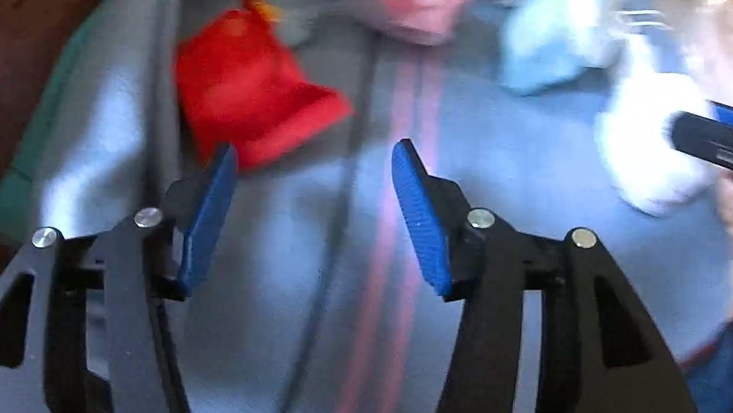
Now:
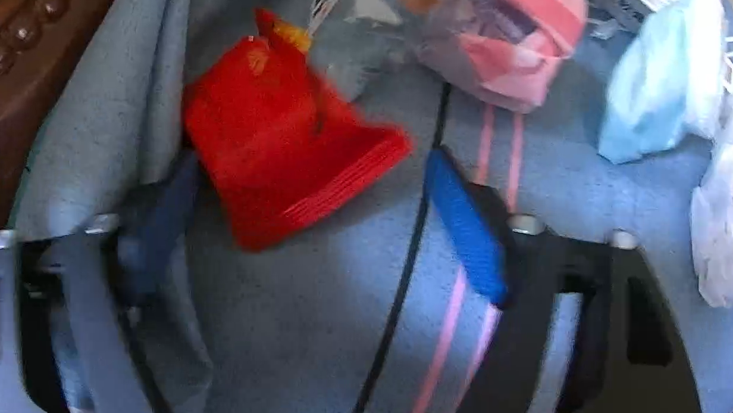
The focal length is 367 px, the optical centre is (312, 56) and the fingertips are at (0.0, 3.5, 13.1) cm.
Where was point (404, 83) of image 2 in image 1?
[339, 31]
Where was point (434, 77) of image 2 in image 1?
[365, 30]
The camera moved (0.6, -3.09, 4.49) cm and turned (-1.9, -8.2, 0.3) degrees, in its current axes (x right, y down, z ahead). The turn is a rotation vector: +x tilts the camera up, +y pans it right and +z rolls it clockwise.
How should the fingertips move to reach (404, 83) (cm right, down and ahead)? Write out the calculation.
In image 1: (339, 31)
Lens distortion: small
Without the rotation = (339, 31) rotated by (1.9, 8.2, -0.3) degrees = (393, 18)
Disparity in y = 18 − 83 = -65 px
Pixels from centre = 18 − 56 = -38 px
Depth = (focal length × move down − pixels from centre × move ahead) / disparity = (367 × (-3.09) − (-38) × 4.49) / (-65) = (-1134.03 − (-170.62)) / (-65) = -963.41 / (-65) = 14.8 cm
Right of the camera = (x − centre x) × depth / focal length = (404 − 312) × 14.8 / 367 = 3.7 cm
Down from the camera = (y − centre y) × depth / focal length = (83 − 56) × 14.8 / 367 = 1.1 cm
Offset = (right, down, depth) − fingertips = (3.7, 1.1, 14.8) − (0.0, 3.5, 13.1) = (3.7, -2.4, 1.7) cm
Between the fingers? no
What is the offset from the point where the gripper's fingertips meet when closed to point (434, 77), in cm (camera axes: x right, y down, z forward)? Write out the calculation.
In image 1: (365, 30)
Lens distortion: small
Without the rotation = (365, 30) rotated by (1.9, 8.2, -0.3) degrees = (420, 16)
Disparity in y = 16 − 77 = -61 px
Pixels from centre = 16 − 56 = -40 px
Depth = (focal length × move down − pixels from centre × move ahead) / disparity = (367 × (-3.09) − (-40) × 4.49) / (-61) = (-1134.03 − (-179.6)) / (-61) = -954.43 / (-61) = 15.6 cm
Right of the camera ≈ 5.4 cm
Down from the camera ≈ 1.0 cm
Offset = (right, down, depth) − fingertips = (5.4, 1.0, 15.6) − (0.0, 3.5, 13.1) = (5.4, -2.5, 2.5) cm
Between the fingers? no
